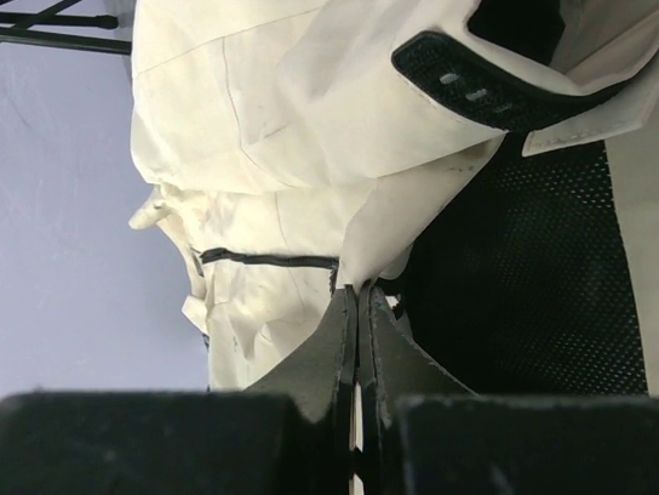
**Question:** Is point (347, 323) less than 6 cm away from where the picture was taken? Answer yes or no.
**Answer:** no

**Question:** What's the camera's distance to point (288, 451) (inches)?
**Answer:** about 1.5 in

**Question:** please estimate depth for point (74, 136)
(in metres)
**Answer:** about 0.804 m

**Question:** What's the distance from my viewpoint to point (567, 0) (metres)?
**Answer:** about 0.146 m

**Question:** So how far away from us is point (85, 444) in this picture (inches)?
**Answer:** about 1.3 in

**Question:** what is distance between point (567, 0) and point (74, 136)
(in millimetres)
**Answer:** about 803 mm

